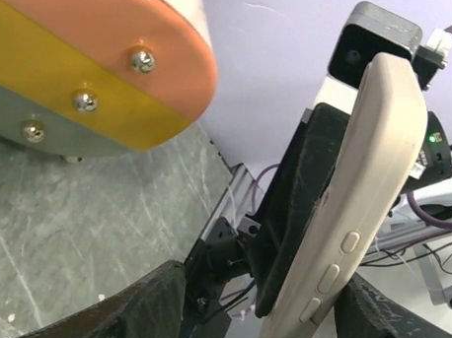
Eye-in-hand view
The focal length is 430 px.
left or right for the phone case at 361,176 Right.
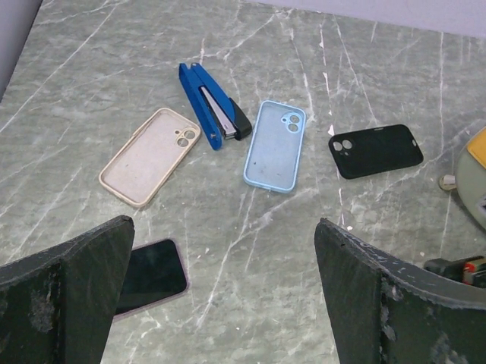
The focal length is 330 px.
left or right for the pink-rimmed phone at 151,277 Left.
